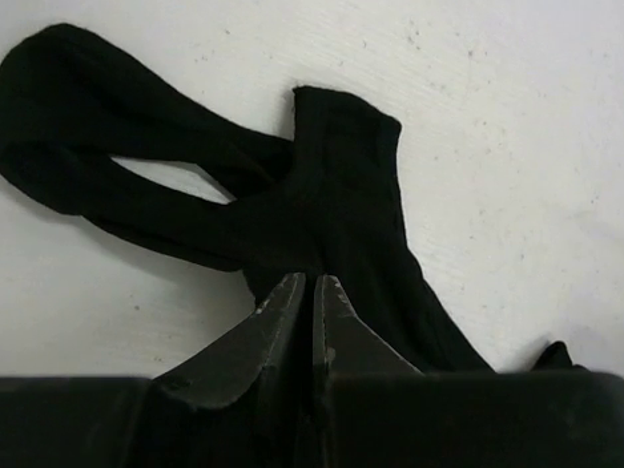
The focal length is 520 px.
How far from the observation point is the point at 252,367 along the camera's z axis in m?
0.082

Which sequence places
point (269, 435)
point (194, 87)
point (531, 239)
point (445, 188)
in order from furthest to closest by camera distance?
point (531, 239), point (445, 188), point (194, 87), point (269, 435)

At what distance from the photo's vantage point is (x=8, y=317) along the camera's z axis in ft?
0.677

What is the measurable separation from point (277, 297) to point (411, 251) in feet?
0.530

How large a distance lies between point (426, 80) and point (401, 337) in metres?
0.148

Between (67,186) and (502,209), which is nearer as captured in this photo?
(67,186)

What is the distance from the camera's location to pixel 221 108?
24.8 centimetres

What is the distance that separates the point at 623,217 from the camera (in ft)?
1.191

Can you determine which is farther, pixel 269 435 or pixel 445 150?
pixel 445 150

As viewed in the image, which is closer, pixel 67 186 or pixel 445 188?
pixel 67 186

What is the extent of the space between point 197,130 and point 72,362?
111 mm

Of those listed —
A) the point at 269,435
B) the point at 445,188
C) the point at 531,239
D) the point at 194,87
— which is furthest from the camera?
the point at 531,239

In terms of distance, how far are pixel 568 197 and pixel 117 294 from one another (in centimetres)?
28.5

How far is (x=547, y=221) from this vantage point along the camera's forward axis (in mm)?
330

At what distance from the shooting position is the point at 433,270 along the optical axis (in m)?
0.291

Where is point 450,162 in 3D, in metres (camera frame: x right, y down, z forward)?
(0.081, -0.042, 0.302)

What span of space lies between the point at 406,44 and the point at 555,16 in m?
0.133

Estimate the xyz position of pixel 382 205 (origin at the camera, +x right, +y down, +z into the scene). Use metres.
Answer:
(0.036, -0.015, 0.266)

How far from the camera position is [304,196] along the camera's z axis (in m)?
0.249

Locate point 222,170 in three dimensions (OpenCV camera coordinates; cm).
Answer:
(-4.1, -2.9, 24.3)

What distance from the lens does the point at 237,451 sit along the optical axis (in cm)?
5.2

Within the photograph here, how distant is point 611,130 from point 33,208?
0.368 m

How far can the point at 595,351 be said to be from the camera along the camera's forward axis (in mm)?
341
